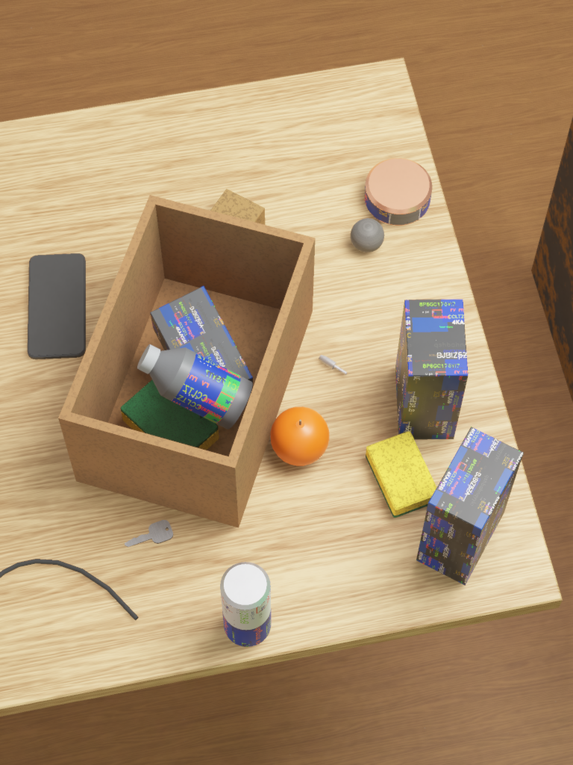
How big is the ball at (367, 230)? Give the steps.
Physical span ≈ 4.2 cm
Endpoints: (367, 218), (367, 252)
Apparent span = 252 - 218 = 34 px
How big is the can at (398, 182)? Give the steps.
Physical span ≈ 8.8 cm
Endpoints: (393, 224), (402, 158)
Apparent span = sqrt((402 - 393)^2 + (224 - 158)^2) = 67 px
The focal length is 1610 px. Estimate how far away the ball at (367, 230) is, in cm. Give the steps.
Distance from the camera = focal length * physical span / apparent span = 1610 * 4.2 / 34 = 198.9 cm
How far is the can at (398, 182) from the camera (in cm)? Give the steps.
Distance from the camera = focal length * physical span / apparent span = 1610 * 8.8 / 67 = 211.5 cm
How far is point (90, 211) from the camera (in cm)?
205.1
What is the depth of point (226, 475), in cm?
172.9
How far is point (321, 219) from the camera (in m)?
2.047
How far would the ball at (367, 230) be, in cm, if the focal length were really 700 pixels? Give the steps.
Distance from the camera = focal length * physical span / apparent span = 700 * 4.2 / 34 = 86.5 cm
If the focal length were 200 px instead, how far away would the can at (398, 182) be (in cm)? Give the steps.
Distance from the camera = focal length * physical span / apparent span = 200 * 8.8 / 67 = 26.3 cm
